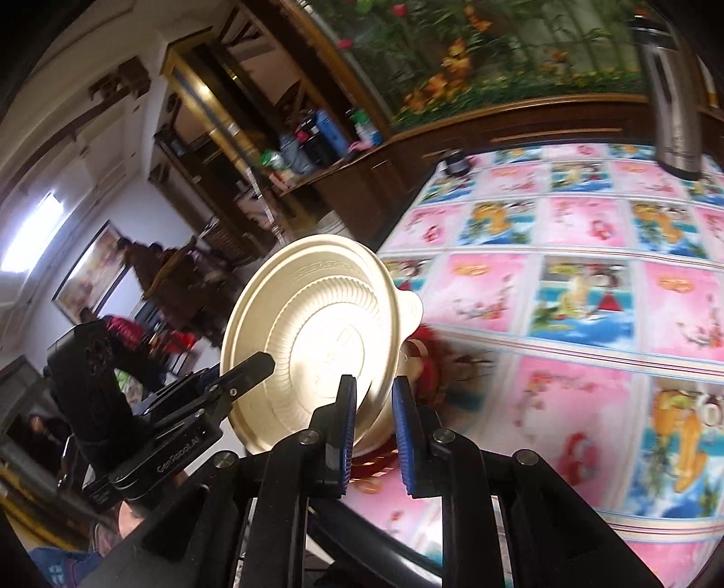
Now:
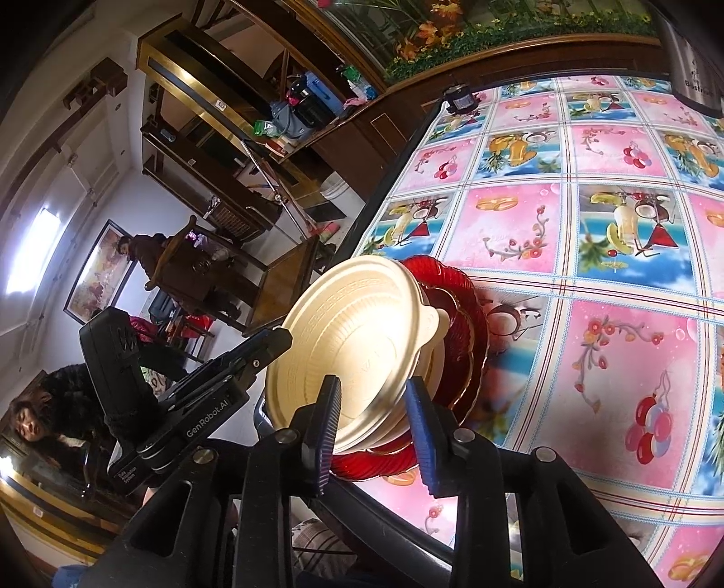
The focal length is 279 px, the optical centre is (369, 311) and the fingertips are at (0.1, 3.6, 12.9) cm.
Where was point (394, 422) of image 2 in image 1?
[375, 433]
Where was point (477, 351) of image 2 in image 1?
[438, 392]
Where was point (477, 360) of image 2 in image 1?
[438, 399]
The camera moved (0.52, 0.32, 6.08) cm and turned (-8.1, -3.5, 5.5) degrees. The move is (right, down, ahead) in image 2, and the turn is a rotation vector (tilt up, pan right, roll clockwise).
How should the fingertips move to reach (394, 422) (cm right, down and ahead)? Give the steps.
Same point in image 1: (375, 433)
Lens distortion: too large to triangulate
Depth ≈ 14.9 cm
Right of the camera ≈ 1.4 cm
Down from the camera ≈ 6.3 cm
From the fingertips = (right, down, depth) − fingertips = (1.4, 6.3, 14.9) − (0.1, 3.6, 12.9) = (1.3, 2.7, 2.0) cm
Would closing now pinch that exact spot? no
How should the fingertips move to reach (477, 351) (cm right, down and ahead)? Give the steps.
Same point in image 1: (438, 392)
Lens distortion: too large to triangulate
Depth ≈ 18.7 cm
Right of the camera ≈ 7.7 cm
Down from the camera ≈ 2.9 cm
From the fingertips = (right, down, depth) − fingertips = (7.7, 2.9, 18.7) − (0.1, 3.6, 12.9) = (7.6, -0.7, 5.8) cm
Would closing now pinch that exact spot? no
